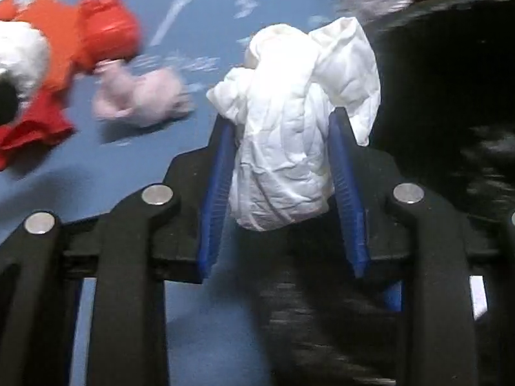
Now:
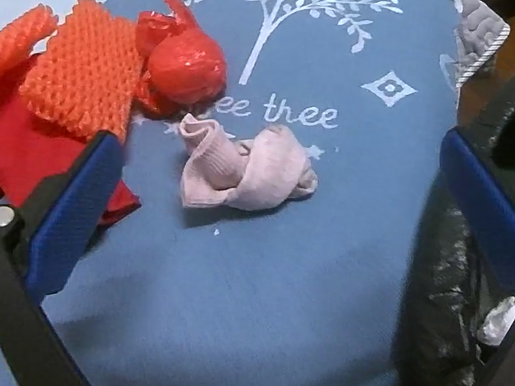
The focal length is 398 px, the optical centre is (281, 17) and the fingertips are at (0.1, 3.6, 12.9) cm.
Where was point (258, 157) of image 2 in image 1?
[144, 84]
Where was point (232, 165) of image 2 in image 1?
[125, 90]
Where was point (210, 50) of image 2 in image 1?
[125, 20]
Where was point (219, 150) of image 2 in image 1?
[117, 79]
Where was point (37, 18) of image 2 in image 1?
[4, 7]
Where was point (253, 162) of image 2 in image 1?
[140, 87]
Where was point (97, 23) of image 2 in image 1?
[50, 9]
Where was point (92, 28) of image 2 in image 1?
[46, 12]
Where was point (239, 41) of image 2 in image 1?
[156, 16]
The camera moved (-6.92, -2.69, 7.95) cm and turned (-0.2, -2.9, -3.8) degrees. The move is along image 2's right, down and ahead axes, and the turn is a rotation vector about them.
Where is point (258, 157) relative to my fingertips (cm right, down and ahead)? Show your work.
Match in image 1: (144, 84)
Lens distortion: too large to triangulate
Depth ≈ 17.4 cm
Right of the camera ≈ -1.1 cm
Down from the camera ≈ 6.4 cm
From the fingertips = (right, down, depth) - fingertips = (-1.1, 6.4, 17.4) - (0.1, 3.6, 12.9) = (-1.2, 2.8, 4.5) cm
Would closing now pinch that exact spot? no
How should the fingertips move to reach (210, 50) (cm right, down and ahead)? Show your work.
Match in image 1: (125, 20)
Lens distortion: too large to triangulate
Depth ≈ 23.9 cm
Right of the camera = (x - centre x) * depth / focal length = (210 - 281) * 23.9 / 398 = -4.3 cm
Down from the camera = (y - centre y) * depth / focal length = (50 - 17) * 23.9 / 398 = 2.0 cm
From the fingertips = (right, down, depth) - fingertips = (-4.3, 2.0, 23.9) - (0.1, 3.6, 12.9) = (-4.4, -1.6, 11.0) cm
Would closing now pinch that exact spot? no
